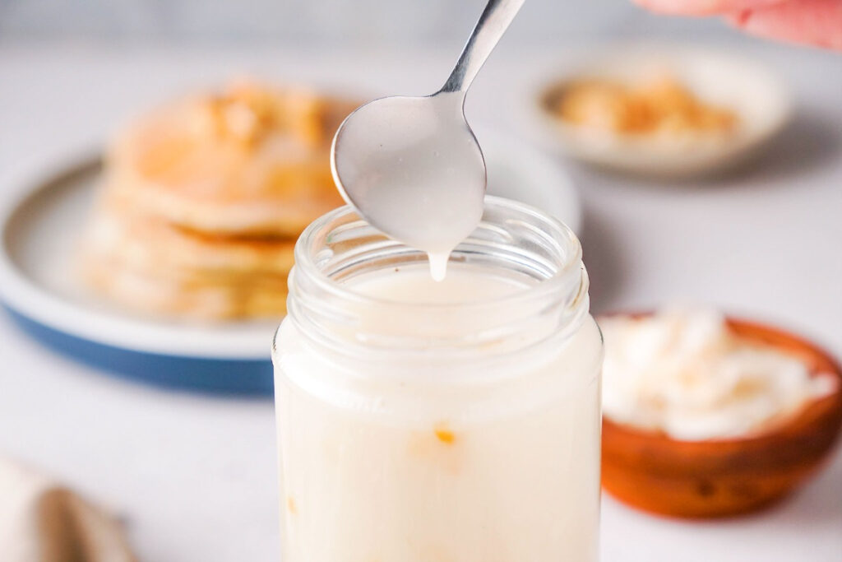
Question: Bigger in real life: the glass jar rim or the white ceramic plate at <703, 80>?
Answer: the white ceramic plate

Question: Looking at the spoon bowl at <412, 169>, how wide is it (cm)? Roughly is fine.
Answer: 4 centimetres

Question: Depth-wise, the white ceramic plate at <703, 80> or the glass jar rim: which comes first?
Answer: the glass jar rim

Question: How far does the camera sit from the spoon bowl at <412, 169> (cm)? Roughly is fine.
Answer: 36 centimetres

